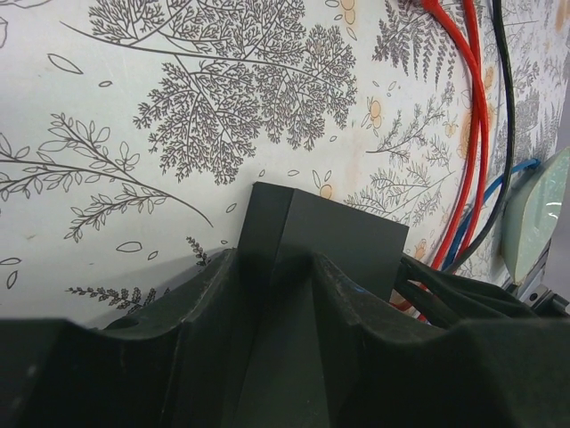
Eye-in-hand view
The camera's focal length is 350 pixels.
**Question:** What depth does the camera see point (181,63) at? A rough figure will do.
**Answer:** 12 cm, roughly.

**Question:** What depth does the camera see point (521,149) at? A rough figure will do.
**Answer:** 43 cm, roughly.

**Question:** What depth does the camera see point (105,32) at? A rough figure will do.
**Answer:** 10 cm, roughly.

